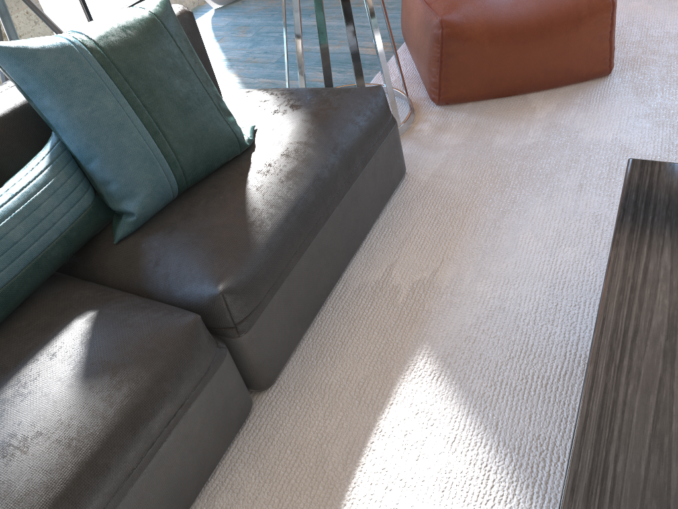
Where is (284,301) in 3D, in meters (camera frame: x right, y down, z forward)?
(-0.14, 0.12, 1.48)

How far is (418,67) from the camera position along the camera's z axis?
259 centimetres

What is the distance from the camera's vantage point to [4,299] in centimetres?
124

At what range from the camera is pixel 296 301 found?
1537 mm

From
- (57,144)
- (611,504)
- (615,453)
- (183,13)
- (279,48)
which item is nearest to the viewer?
(611,504)

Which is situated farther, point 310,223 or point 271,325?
point 310,223

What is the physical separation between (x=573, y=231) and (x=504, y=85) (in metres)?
0.88

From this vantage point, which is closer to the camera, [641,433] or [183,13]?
[641,433]

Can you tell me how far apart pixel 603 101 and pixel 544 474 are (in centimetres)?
163

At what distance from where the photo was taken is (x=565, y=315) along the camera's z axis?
5.00ft

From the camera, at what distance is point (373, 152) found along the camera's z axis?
1839 millimetres

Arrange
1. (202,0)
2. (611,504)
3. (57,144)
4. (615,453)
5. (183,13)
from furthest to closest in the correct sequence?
(202,0), (183,13), (57,144), (615,453), (611,504)

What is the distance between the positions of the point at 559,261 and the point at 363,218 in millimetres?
592

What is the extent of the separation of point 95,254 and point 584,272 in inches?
50.9

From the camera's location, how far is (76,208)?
4.51ft

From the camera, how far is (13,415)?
1068 millimetres

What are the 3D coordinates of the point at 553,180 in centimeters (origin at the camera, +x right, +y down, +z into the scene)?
(72, -25, 197)

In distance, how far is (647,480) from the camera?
2.89 feet

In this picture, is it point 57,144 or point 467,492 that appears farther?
point 57,144

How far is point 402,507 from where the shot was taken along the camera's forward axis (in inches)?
47.8

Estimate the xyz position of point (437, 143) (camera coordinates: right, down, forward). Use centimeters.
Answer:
(38, -43, 226)

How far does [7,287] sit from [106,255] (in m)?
0.24

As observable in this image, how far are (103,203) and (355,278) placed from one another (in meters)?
0.73
